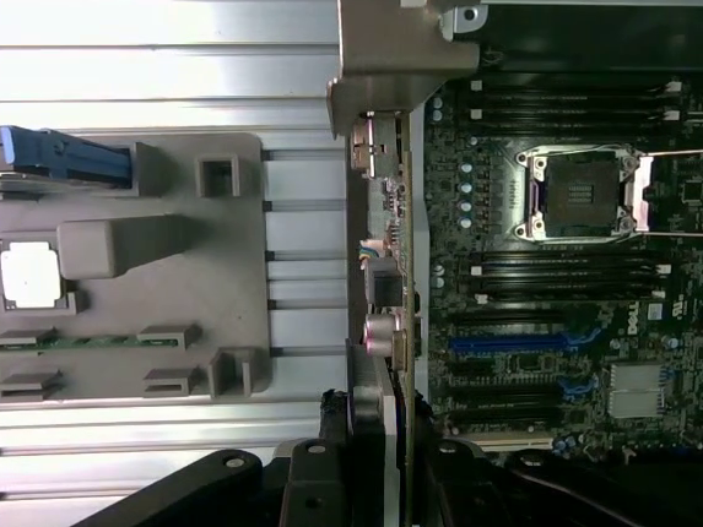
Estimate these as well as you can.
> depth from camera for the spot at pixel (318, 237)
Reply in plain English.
Relative to the camera, the spot at pixel (318, 237) sits at a depth of 0.387 metres.
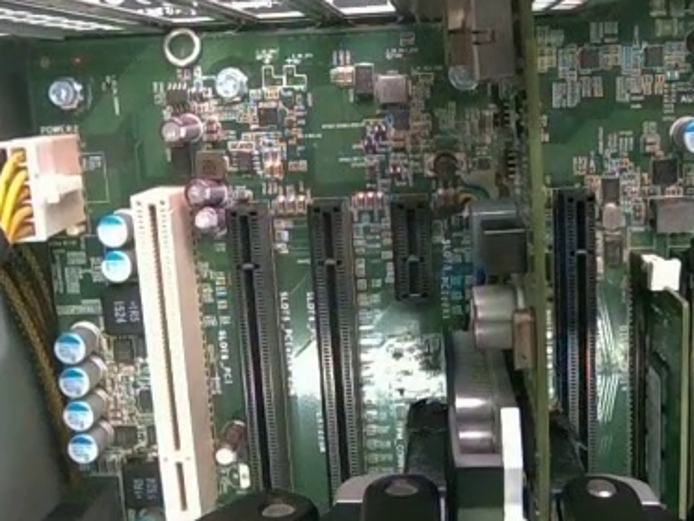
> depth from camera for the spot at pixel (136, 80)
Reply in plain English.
Relative to the camera, the spot at pixel (136, 80) sits at a depth of 0.186 metres.
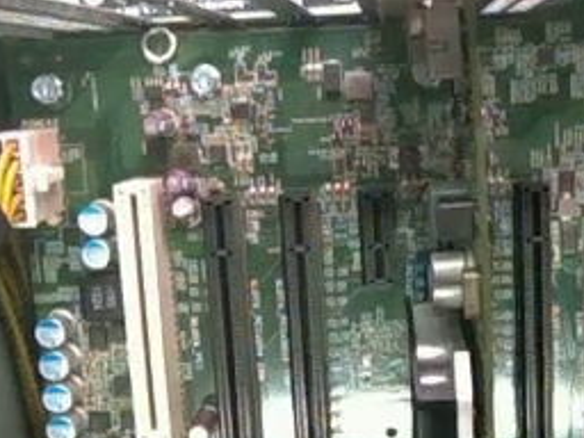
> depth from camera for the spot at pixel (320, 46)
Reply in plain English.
Relative to the camera, the spot at pixel (320, 46) sits at a depth of 0.234 metres.
